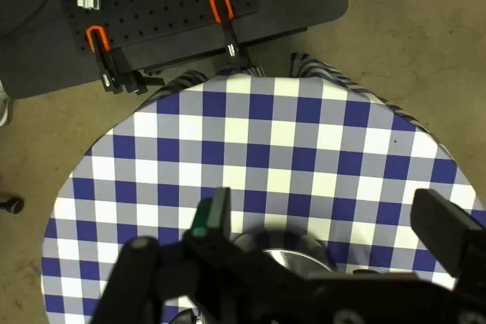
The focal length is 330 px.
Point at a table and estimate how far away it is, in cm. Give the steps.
Location: (279, 148)
Opposite edges: (52, 210), (460, 168)
Size in the image = √((460 - 52)² + (210 - 168)²) = 410 px
Physical size ≈ 75.7 cm
Depth = focal length × physical size / size in the image = 330 × 75.7 / 410 = 60.9 cm
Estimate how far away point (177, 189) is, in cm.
61.3
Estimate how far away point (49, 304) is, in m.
0.702
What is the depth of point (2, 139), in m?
1.408
